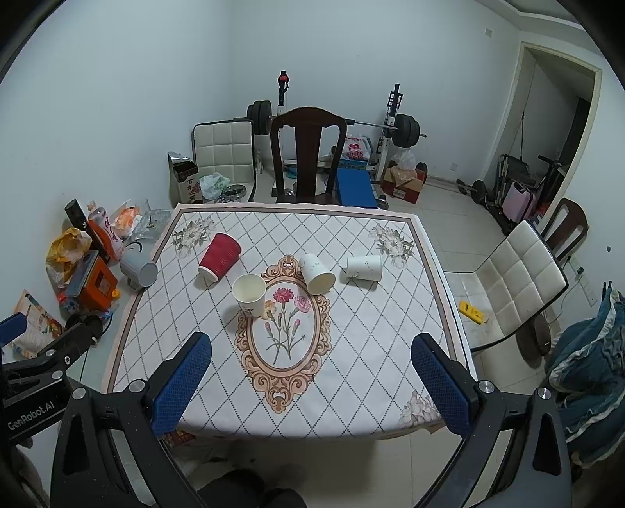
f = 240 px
Q: Guess how far the table at column 391, row 313 is from the lens.
[a] 0.552 m
[b] 0.170 m
[c] 0.094 m
[d] 0.306 m
A: [a] 0.552 m
Q: I want to know how far the spot at pixel column 458, row 142 is from the camera.
[a] 1.285 m
[b] 2.078 m
A: [b] 2.078 m
Q: Is the distance from the camera to the cream cup at column 249, row 293 greater than the distance to the dark wooden chair at column 307, row 156?
[a] Yes
[b] No
A: [b] No
Q: Which is nearer to the camera, would you say: the spot at pixel column 391, row 136 or the red ribbed cup at column 219, row 256?
[a] the spot at pixel column 391, row 136
[b] the red ribbed cup at column 219, row 256
A: [b] the red ribbed cup at column 219, row 256
Q: Next: the white cup at column 317, row 273 or the spot at pixel column 254, row 164, which is closer to the camera?
[a] the white cup at column 317, row 273
[b] the spot at pixel column 254, row 164
A: [a] the white cup at column 317, row 273
Q: What's the camera's distance to the spot at pixel column 142, row 176?
[a] 0.177 m
[b] 0.382 m
[c] 0.823 m
[d] 0.082 m
A: [c] 0.823 m
Q: Not the pixel distance, the real one: how far is the cream cup at column 249, row 293 from the dark wooden chair at column 307, row 156?
[a] 0.242 m
[b] 0.119 m
[c] 0.492 m
[d] 0.998 m
A: [d] 0.998 m
Q: Ranking the spot at pixel column 322, row 288 and the spot at pixel column 290, row 220 by distance from the camera, which comes out farther?
[a] the spot at pixel column 322, row 288
[b] the spot at pixel column 290, row 220
A: [b] the spot at pixel column 290, row 220
